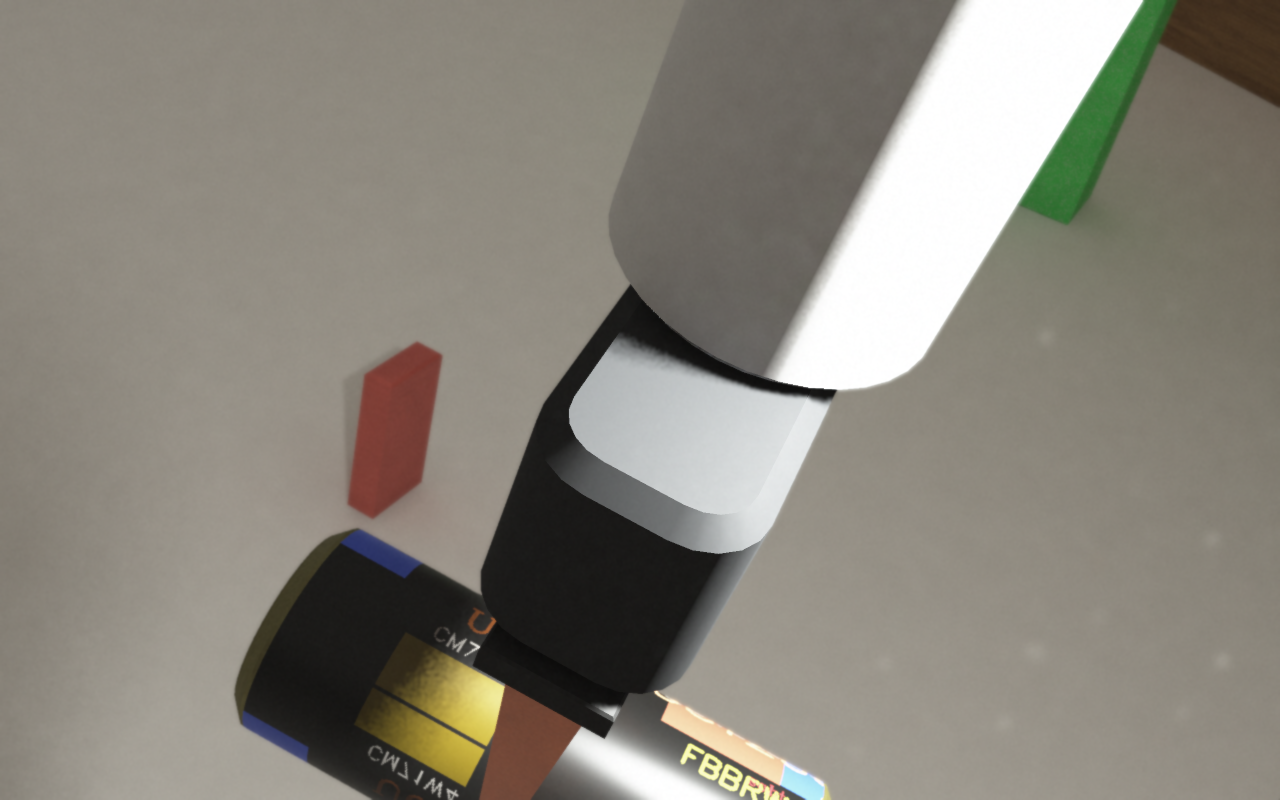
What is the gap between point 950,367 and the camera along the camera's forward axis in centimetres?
238.9

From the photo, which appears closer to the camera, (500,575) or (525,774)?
(500,575)

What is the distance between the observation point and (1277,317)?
111.24 inches

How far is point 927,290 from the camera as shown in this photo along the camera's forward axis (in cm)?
20.2

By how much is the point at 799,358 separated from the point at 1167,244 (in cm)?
301.2

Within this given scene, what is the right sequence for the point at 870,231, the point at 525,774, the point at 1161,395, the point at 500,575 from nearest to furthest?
1. the point at 870,231
2. the point at 500,575
3. the point at 525,774
4. the point at 1161,395

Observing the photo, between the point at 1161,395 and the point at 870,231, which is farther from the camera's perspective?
the point at 1161,395

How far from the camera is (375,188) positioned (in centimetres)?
246.0

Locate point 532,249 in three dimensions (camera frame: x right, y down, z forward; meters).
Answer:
(-0.180, -0.252, 2.407)

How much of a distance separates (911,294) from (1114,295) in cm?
269.7

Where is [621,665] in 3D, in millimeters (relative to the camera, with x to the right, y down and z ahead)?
(-3, 39, 211)

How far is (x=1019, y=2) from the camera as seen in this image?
16.6 cm

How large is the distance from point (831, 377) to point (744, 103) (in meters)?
0.045

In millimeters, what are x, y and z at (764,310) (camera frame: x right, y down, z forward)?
(17, -13, 201)

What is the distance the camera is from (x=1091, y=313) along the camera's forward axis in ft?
8.739

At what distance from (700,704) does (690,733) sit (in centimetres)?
134.8

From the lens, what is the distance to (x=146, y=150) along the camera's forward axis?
7.861 feet

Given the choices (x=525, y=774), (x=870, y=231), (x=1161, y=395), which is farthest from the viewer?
(x=1161, y=395)

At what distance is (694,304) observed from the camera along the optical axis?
20.6 centimetres

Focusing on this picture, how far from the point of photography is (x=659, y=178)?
0.204 m

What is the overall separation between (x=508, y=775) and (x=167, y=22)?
282.6 cm

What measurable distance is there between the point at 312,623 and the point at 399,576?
23 mm
